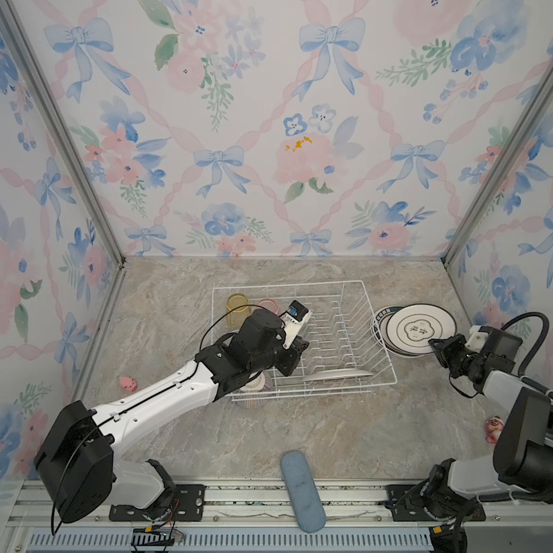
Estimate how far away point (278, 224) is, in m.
1.16
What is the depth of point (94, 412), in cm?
44.6
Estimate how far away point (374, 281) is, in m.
1.17
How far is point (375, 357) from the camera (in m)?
0.90
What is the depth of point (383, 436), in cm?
85.0
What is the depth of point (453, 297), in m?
1.13
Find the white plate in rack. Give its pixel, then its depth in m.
(334, 373), 0.821 m
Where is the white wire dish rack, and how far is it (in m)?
(349, 349), 0.980 m
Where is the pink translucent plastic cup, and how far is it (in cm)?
(267, 303), 96.8 cm
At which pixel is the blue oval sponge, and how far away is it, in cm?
(298, 478), 76.3 cm
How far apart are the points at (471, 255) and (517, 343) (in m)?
0.53
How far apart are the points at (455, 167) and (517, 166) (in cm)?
14.9
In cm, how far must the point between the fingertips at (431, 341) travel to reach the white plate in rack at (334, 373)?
31.0
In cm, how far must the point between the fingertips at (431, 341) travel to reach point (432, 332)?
2.9
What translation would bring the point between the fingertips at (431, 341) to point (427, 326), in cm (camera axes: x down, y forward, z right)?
-3.6, 3.1, 0.5
